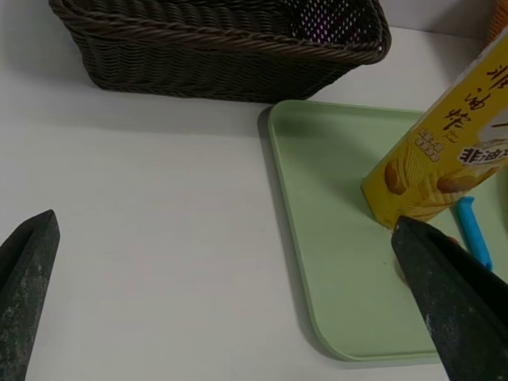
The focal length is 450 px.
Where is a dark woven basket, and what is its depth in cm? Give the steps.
Position in the image: (232, 43)
Edges: (77, 44), (389, 44)
Size in pixels = 389 - 77 = 312 px
Physical size ~ 27.2 cm
Depth = focal length * physical size / size in pixels = 450 * 27.2 / 312 = 39.2 cm
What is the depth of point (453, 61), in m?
0.59
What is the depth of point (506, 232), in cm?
45.1
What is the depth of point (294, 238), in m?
0.39
